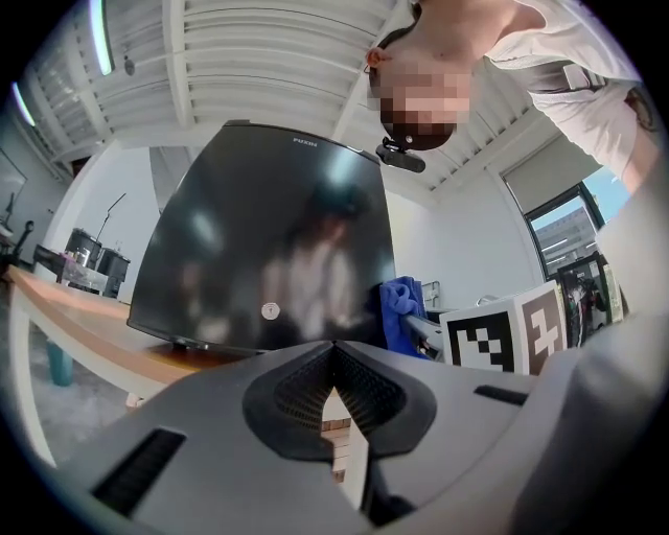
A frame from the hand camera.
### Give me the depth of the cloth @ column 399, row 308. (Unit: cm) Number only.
21.5

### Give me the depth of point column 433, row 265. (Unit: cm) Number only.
241.5

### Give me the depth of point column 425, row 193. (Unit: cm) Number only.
240.5

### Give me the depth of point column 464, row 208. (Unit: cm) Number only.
191.6

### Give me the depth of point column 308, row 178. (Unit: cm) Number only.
27.6

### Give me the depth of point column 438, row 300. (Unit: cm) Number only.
219.0

